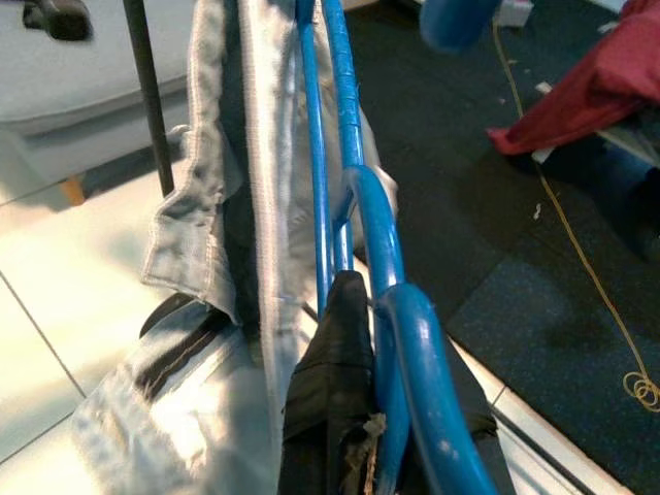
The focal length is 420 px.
What's the camera-distance offset of the point at column 141, row 19 beyond the point at column 322, row 398? [centimetres] Write numbers in words. Answer: Thirty-three centimetres
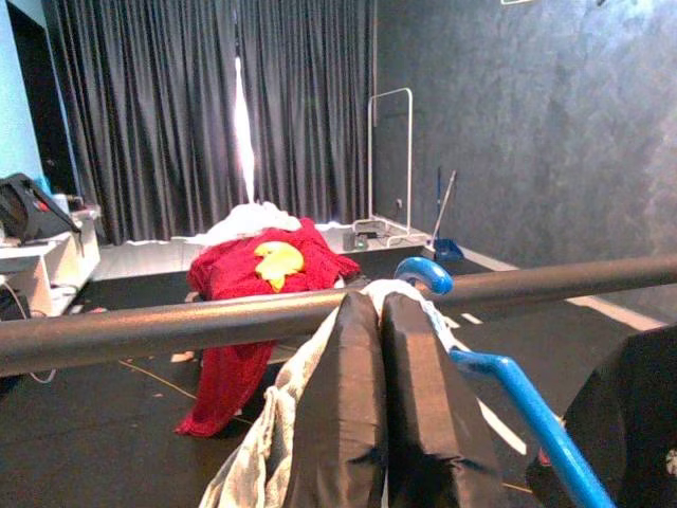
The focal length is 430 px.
What's the camera-distance offset of the point at column 308, row 260 beyond the point at column 362, row 320? [centimetres] Write numbers in words. Answer: One hundred forty-four centimetres
